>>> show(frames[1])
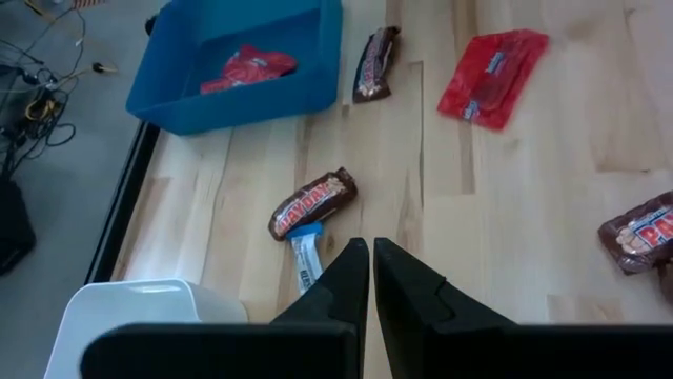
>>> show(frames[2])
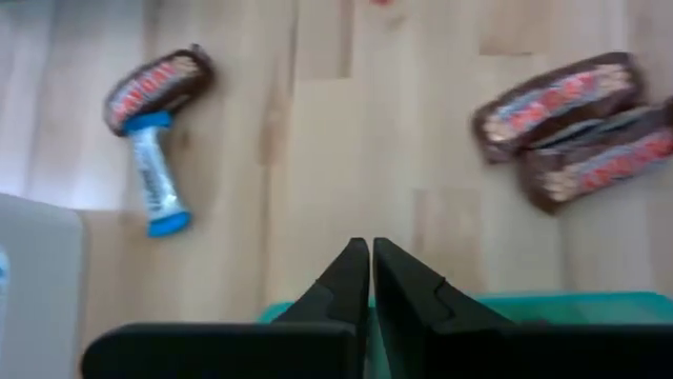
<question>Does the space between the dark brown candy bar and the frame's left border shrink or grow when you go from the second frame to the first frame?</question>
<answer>Shrink</answer>
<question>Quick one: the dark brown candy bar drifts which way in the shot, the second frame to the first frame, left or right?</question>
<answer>Left</answer>
